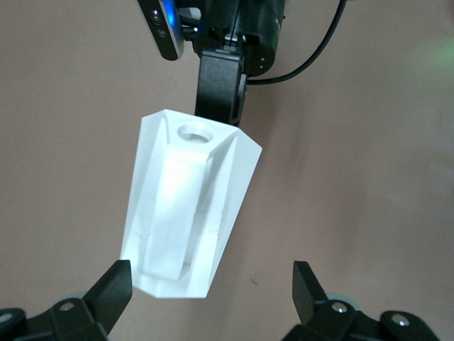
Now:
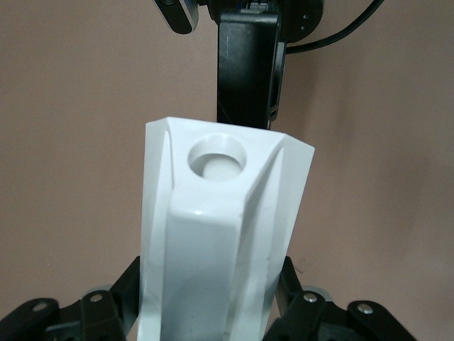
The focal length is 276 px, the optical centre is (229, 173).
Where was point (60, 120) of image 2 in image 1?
[45, 125]
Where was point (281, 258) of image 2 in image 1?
[231, 219]
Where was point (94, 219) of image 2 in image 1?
[65, 220]
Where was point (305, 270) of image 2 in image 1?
[259, 281]
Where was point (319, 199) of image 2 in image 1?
[274, 216]
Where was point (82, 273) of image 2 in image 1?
[43, 275]
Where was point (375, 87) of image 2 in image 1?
[324, 126]
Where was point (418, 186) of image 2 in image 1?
[356, 211]
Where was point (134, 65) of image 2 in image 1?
[123, 84]
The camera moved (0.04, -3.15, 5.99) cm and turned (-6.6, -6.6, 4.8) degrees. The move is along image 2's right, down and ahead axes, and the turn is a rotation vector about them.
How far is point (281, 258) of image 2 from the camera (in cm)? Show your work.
Match in image 1: (231, 219)
Lens distortion: small
Corrected for the turn = (231, 219) rotated by (6.6, 6.6, -4.8) degrees = (265, 185)
Disparity in y = 185 - 258 = -73 px
Pixels from centre = 185 - 173 = 12 px
Depth = (focal length * move down - pixels from centre * move ahead) / disparity = (276 * (-3.15) - 12 * 5.99) / (-73) = (-869.4 - 71.88) / (-73) = -941.28 / (-73) = 12.9 cm
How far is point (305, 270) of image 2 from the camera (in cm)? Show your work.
Match in image 1: (259, 281)
Lens distortion: small
Corrected for the turn = (259, 281) rotated by (6.6, 6.6, -4.8) degrees = (298, 243)
Disparity in y = 243 - 270 = -27 px
Pixels from centre = 243 - 173 = 70 px
Depth = (focal length * move down - pixels from centre * move ahead) / disparity = (276 * (-3.15) - 70 * 5.99) / (-27) = (-869.4 - 419.3) / (-27) = -1288.7 / (-27) = 47.7 cm
